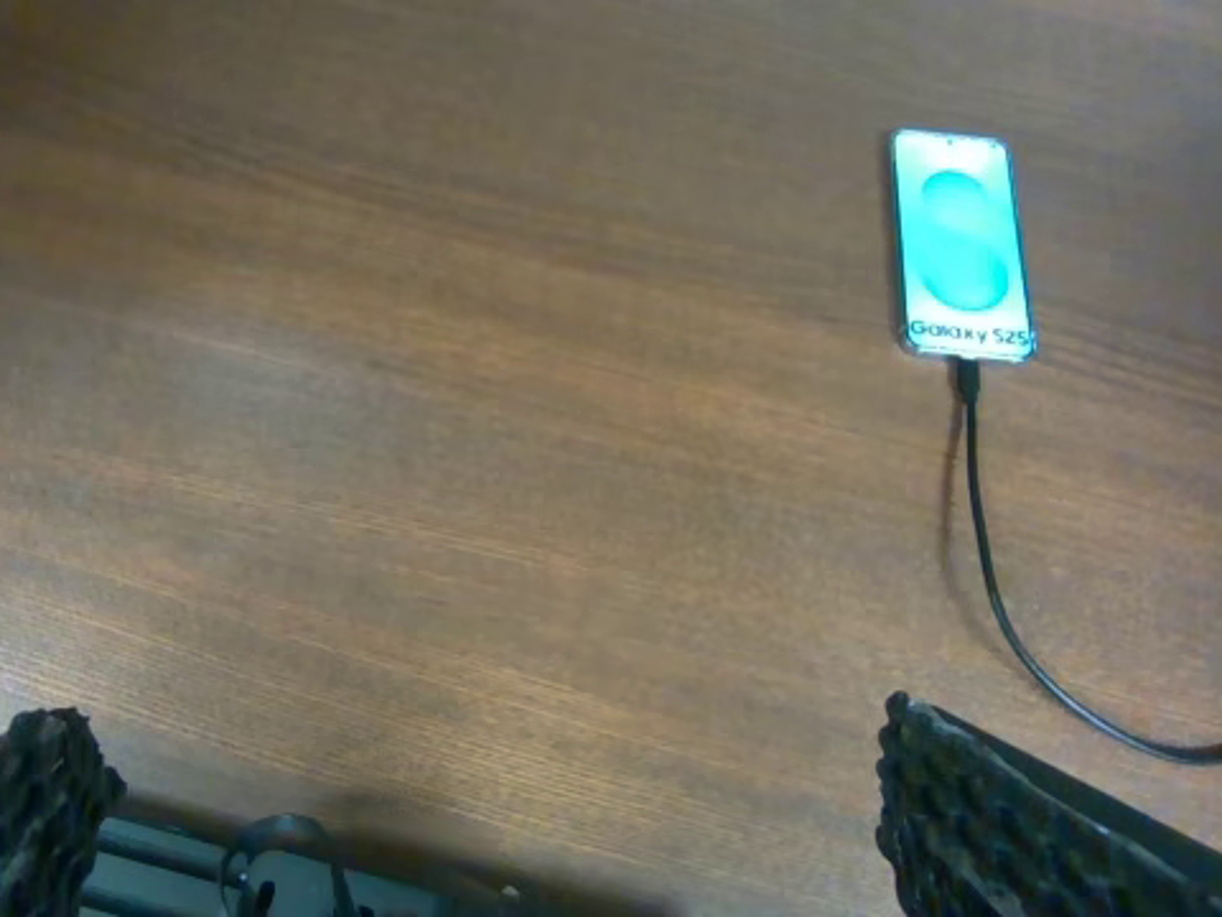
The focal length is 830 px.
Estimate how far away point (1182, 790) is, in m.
0.379
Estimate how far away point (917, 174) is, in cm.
48.2
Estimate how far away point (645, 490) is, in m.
0.415
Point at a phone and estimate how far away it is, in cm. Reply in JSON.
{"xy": [966, 301], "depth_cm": 45.4}
